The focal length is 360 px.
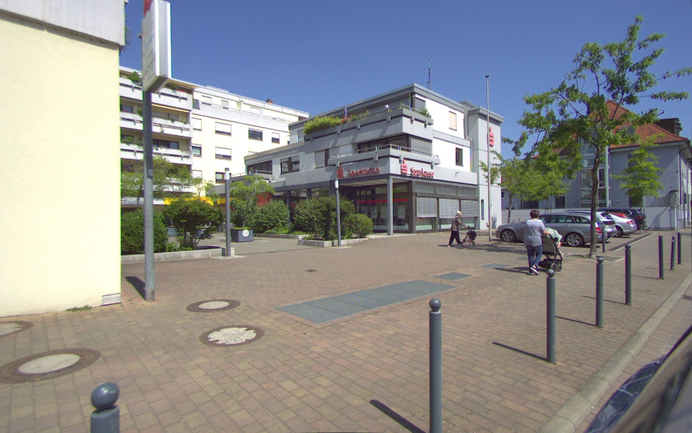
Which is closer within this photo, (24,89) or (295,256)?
(24,89)

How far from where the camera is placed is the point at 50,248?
197 inches

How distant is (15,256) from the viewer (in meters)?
4.76

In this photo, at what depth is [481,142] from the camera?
93.4ft

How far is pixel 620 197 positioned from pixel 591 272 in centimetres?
3135

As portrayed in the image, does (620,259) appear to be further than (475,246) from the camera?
No

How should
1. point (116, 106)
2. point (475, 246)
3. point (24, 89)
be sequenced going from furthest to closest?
point (475, 246)
point (116, 106)
point (24, 89)

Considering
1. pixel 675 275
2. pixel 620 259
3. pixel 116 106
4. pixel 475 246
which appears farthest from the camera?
pixel 475 246

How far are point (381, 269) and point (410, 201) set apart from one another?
13850mm

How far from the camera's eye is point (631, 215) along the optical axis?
22807 millimetres

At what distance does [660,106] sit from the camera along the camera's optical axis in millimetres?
10970

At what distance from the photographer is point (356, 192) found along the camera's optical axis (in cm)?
2583

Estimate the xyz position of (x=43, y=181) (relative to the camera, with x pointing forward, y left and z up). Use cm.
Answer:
(498, 414, 41)

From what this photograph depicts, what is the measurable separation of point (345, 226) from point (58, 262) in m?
14.7

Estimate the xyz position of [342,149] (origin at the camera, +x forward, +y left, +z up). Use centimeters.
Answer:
(2635, -6, 448)

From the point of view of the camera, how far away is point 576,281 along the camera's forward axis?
7.83 meters

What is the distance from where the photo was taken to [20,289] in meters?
4.76

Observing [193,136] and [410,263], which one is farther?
[193,136]

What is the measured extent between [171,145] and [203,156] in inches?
175

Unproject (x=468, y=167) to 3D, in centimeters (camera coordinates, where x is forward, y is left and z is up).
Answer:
(2847, -1014, 340)

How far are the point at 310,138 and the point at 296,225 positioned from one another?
297 inches

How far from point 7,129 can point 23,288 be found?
2035mm

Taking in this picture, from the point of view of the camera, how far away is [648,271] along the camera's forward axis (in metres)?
9.25
